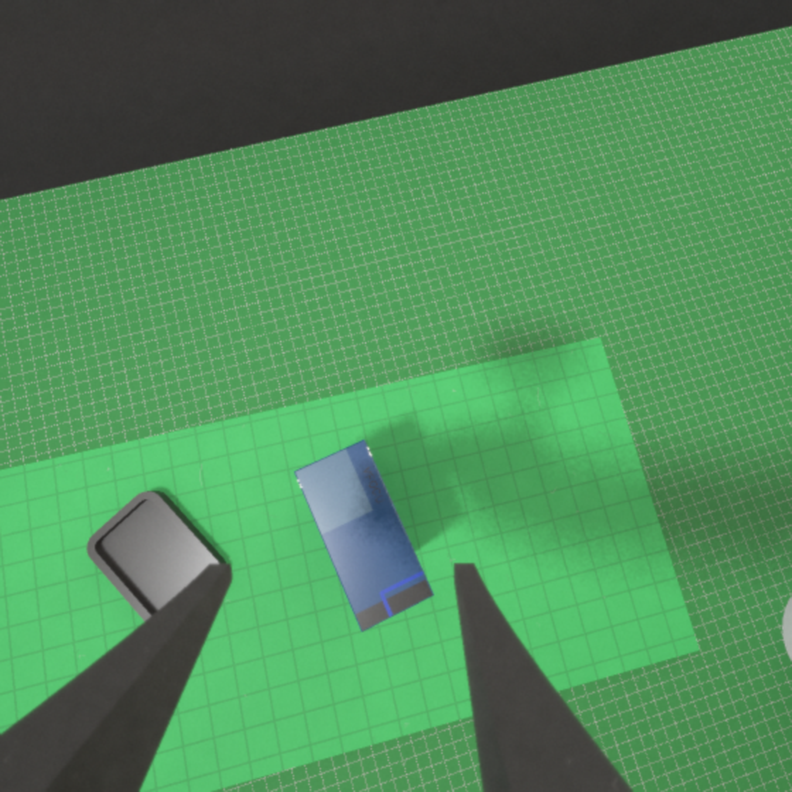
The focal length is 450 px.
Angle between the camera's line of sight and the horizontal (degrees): 80
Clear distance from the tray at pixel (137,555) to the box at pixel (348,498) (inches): 4
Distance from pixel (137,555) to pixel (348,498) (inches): 9
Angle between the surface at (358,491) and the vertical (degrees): 90
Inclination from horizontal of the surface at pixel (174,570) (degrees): 0
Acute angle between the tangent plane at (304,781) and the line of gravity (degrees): 90
